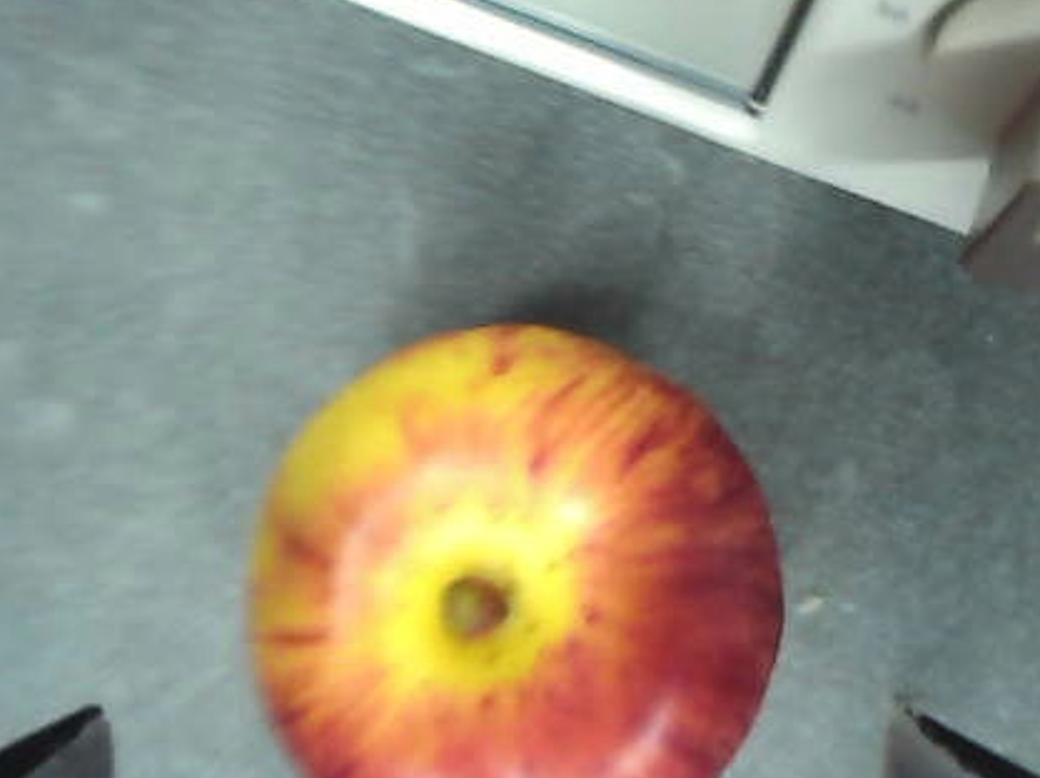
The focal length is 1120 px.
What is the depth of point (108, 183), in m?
0.196
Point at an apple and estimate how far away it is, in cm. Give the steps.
Location: (520, 579)
Opposite edges: (261, 525), (767, 679)
Apparent span = √((767 − 261)² + (679 − 525)²) = 529 px
True span ≈ 6.7 cm
Depth = focal length × true span ÷ apparent span = 1120 × 6.7 ÷ 529 = 14.2 cm
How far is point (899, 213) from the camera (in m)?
0.193
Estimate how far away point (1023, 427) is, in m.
0.191
